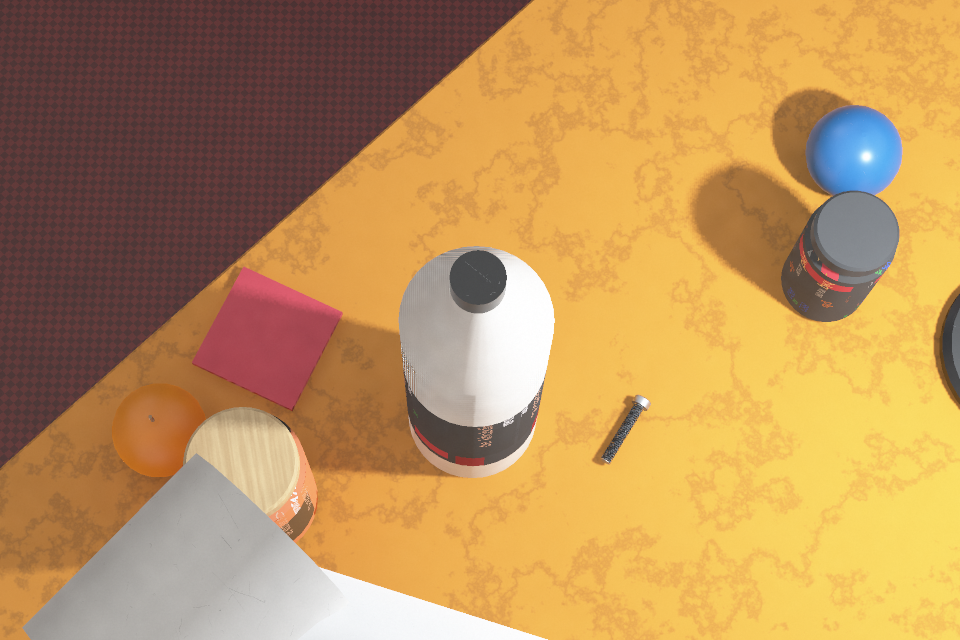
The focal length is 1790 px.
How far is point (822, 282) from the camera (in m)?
1.177
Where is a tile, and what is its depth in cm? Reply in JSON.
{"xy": [267, 338], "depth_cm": 123.9}
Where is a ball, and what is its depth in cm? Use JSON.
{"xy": [854, 151], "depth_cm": 122.1}
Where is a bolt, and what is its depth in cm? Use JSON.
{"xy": [625, 427], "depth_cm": 122.0}
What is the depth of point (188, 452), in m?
1.092
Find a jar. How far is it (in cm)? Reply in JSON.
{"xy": [840, 256], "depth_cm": 114.6}
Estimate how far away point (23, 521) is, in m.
1.206
